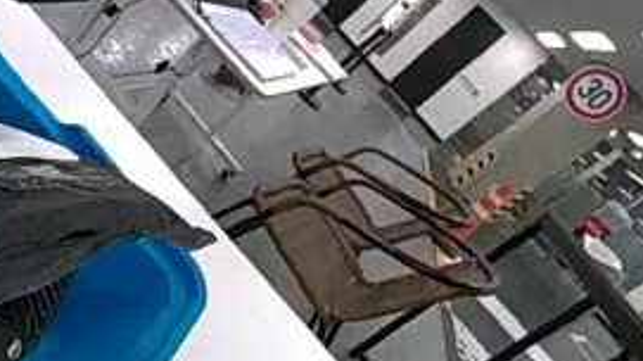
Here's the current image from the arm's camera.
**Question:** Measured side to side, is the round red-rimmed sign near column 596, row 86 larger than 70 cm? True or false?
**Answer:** false

